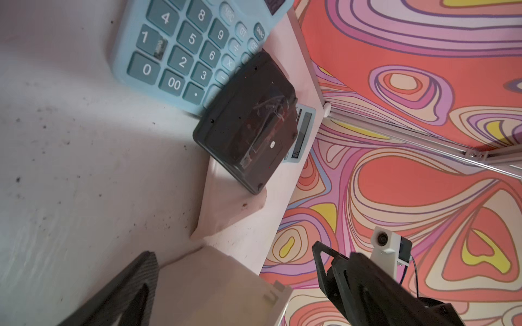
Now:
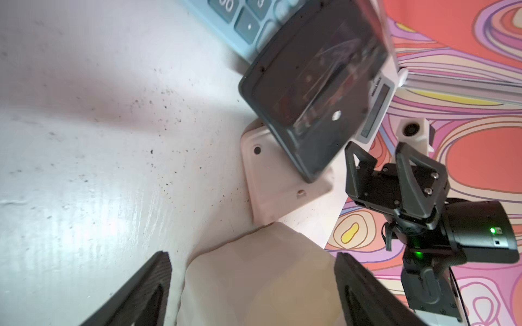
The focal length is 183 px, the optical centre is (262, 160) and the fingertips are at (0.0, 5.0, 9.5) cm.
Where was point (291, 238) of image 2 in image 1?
[221, 262]
